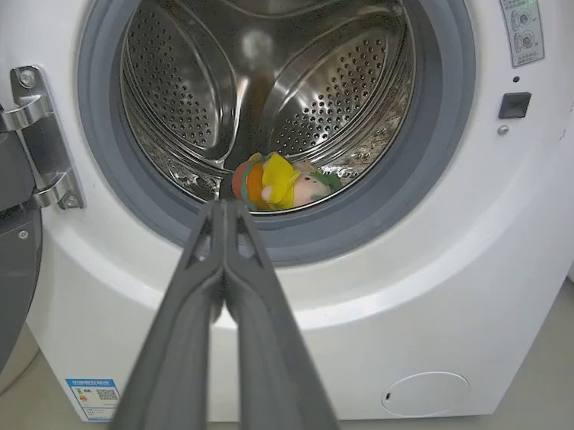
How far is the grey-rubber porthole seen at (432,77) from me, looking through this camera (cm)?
33.2
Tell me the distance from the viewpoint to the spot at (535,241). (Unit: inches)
15.7
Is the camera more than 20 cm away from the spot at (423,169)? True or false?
True.
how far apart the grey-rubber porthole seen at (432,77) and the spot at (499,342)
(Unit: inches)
13.2
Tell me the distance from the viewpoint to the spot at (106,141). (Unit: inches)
12.5
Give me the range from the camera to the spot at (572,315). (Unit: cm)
76.8
